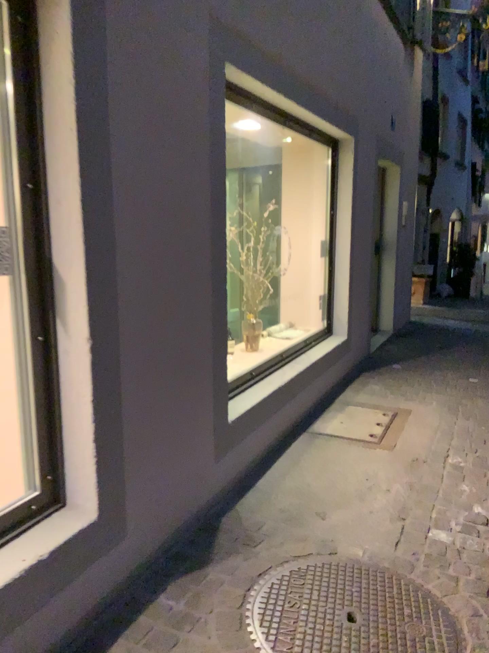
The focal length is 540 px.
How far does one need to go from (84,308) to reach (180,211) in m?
0.65

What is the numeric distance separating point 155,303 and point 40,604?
1.04m

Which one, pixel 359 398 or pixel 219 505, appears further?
pixel 359 398

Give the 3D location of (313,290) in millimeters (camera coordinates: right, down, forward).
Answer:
(612, -250, 4762)

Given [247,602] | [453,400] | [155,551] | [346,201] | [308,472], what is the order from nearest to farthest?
[247,602] < [155,551] < [308,472] < [453,400] < [346,201]

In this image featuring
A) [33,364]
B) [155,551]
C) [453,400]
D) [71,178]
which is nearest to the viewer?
[71,178]

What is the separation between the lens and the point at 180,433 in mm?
2303

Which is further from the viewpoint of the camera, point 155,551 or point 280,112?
point 280,112

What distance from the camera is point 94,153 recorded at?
170 centimetres

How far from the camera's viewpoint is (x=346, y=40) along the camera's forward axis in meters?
4.41

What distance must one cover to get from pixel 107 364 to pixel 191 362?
1.82 ft

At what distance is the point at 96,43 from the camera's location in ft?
5.47

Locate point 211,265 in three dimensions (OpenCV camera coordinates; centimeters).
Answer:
(-15, -24, 247)

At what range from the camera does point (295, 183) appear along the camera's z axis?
4.72 meters

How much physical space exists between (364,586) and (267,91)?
2463mm

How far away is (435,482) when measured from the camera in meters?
2.89

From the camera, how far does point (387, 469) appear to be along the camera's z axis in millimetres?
3045

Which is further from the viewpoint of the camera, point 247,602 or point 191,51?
point 191,51

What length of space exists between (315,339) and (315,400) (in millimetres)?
679

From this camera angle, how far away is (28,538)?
167 centimetres

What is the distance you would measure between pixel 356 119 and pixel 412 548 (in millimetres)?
3695

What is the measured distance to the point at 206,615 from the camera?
1875 millimetres

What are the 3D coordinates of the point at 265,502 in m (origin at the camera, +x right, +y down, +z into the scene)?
(0.10, 0.89, 2.65)
